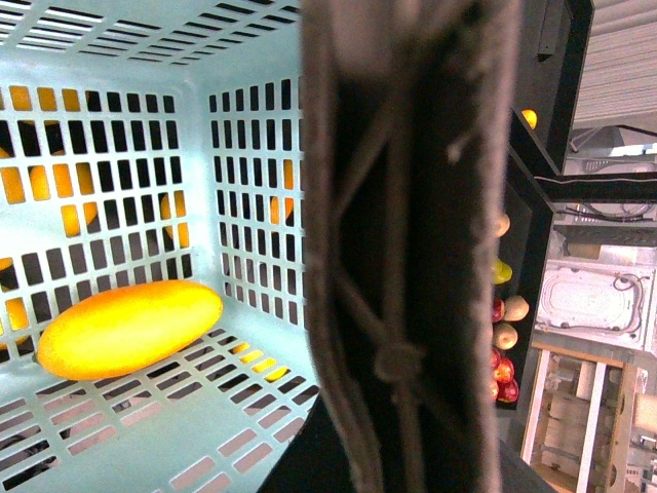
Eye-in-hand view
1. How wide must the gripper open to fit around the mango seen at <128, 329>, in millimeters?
58
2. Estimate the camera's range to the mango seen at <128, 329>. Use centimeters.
26.2
